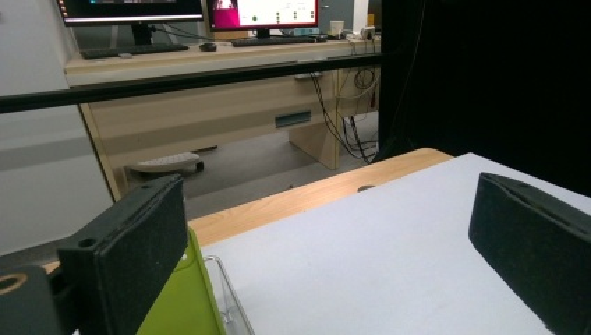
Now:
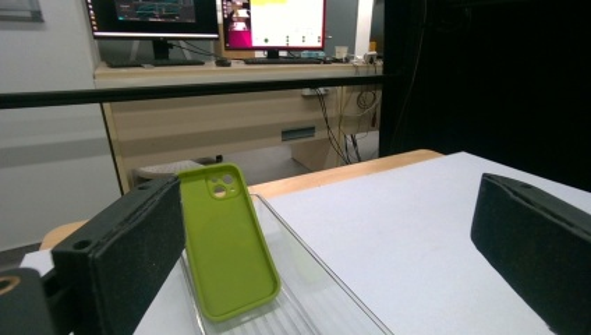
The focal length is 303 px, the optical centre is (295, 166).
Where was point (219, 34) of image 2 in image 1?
[203, 14]
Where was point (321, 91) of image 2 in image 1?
[315, 73]
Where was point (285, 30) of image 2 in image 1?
[274, 6]
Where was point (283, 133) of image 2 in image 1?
[277, 119]
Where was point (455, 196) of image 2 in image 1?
[463, 219]
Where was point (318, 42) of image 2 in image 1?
[311, 18]
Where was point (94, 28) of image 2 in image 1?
[64, 14]
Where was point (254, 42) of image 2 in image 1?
[242, 21]
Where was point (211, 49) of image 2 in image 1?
[197, 30]
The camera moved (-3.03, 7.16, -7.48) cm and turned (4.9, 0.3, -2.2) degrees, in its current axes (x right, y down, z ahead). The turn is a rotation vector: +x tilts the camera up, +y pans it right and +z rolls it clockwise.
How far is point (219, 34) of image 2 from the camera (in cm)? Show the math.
In image 1: (203, 14)
Lens distortion: small
Without the rotation = (203, 14) rotated by (-4.9, -0.3, 2.2) degrees = (210, 42)
Shift in x = 210 - 219 = -9 px, too small to triangulate
Depth by eye: about 170.5 cm
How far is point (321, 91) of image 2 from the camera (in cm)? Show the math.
In image 1: (315, 73)
Lens distortion: small
Without the rotation = (315, 73) rotated by (-4.9, -0.3, 2.2) degrees = (316, 101)
Shift in y = 101 - 91 = 10 px
Pixels from centre = 101 - 166 = -65 px
Depth = (focal length * move down - pixels from centre * move ahead) / shift = (303 * 7.16 - (-65) * (-7.48)) / 10 = (2169.48 - 486.2) / 10 = 1683.28 / 10 = 168.3 cm
